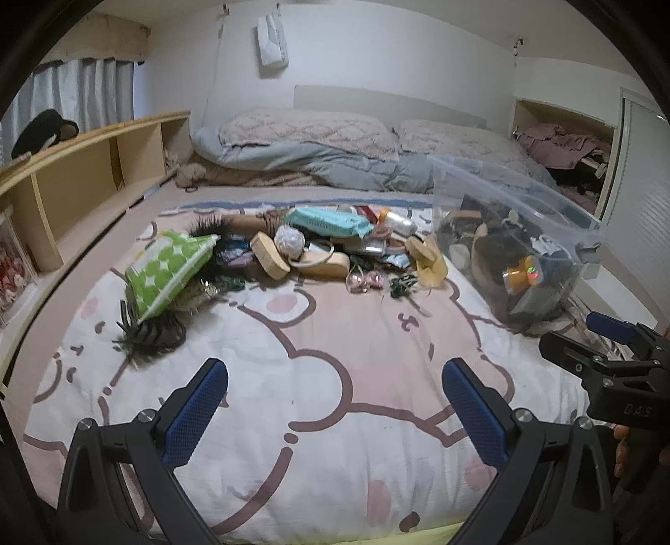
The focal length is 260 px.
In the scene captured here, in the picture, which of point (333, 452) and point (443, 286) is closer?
point (333, 452)

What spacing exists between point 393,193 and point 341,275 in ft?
1.977

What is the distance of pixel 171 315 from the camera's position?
307 mm

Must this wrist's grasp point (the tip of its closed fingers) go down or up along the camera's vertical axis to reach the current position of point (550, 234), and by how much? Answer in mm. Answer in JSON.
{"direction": "up", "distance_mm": 105}

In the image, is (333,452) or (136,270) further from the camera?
(136,270)

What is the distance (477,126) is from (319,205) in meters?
1.300

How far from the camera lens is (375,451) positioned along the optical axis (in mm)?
206

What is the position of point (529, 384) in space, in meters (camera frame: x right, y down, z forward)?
(0.264, 0.130, 0.253)

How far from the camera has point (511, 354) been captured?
0.993 feet

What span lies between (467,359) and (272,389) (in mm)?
248

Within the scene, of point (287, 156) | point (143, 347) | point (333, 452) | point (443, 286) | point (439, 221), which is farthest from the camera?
point (287, 156)

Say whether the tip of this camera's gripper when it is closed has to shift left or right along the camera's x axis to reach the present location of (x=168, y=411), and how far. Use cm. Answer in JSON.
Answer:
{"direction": "left", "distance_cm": 5.6}

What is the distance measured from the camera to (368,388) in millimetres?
267

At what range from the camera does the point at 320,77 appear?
981 mm

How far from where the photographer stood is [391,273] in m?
0.457

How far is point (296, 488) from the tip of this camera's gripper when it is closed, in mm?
151

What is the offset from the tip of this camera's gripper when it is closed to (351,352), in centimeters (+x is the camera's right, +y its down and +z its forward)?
(2.2, 4.4, 17.8)

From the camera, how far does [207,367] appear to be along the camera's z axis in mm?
96

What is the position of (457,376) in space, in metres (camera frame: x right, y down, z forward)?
(0.050, 0.036, 0.091)

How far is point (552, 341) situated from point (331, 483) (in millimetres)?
209

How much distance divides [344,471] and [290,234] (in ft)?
1.154

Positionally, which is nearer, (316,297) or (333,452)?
(333,452)

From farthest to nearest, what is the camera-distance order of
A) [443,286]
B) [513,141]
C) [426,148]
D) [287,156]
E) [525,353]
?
[513,141]
[426,148]
[287,156]
[443,286]
[525,353]

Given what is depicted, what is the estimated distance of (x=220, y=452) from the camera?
18.9 centimetres

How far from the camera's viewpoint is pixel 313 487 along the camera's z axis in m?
0.176

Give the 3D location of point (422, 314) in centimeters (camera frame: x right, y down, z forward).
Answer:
(13.5, 4.0, 36.9)

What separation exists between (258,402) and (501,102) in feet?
6.356
